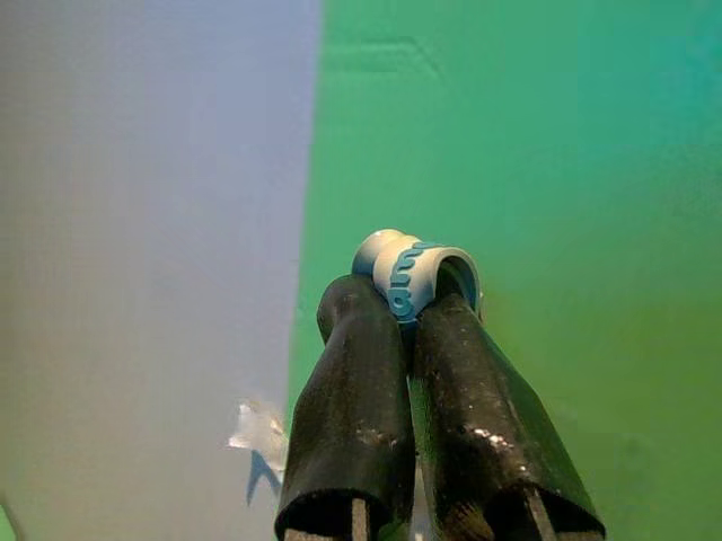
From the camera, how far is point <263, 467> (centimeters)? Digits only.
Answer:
23.0
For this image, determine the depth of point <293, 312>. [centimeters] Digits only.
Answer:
20.2
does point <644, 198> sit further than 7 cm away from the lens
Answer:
Yes
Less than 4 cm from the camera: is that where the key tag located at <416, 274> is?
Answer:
No
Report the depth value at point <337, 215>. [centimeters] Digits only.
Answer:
17.5
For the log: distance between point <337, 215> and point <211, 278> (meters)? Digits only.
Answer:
0.102
